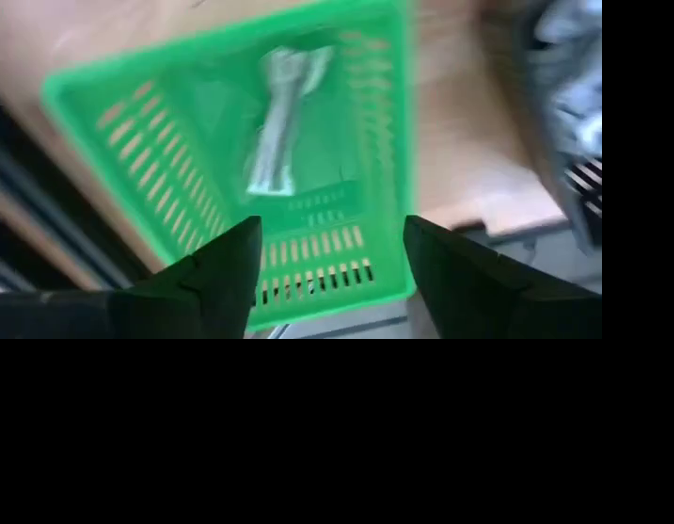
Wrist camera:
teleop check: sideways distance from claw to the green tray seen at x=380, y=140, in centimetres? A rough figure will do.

right: 2

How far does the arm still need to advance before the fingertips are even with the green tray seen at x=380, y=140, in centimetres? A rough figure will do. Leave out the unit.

3

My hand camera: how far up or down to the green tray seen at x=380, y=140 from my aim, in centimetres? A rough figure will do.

up: 2

